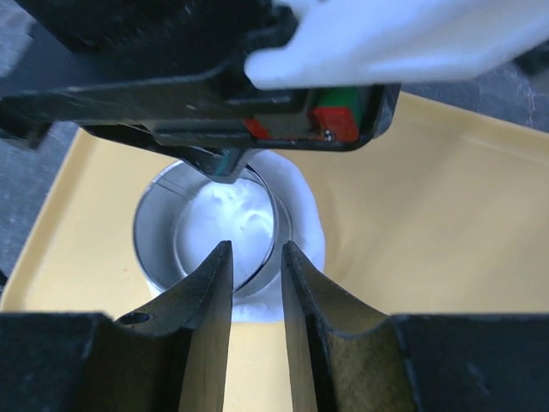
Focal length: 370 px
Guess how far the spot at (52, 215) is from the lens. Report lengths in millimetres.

234 millimetres.

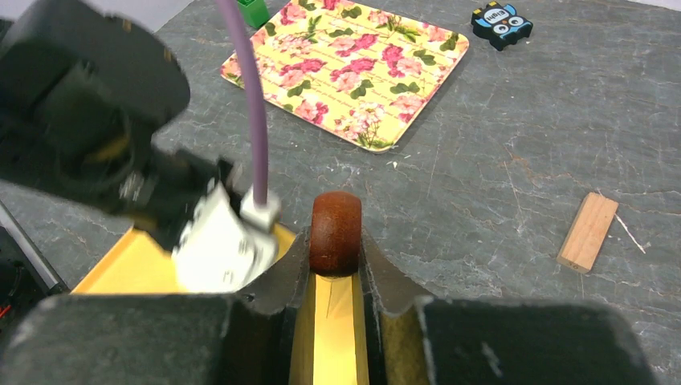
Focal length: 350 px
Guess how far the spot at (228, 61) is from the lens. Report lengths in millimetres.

506 millimetres.

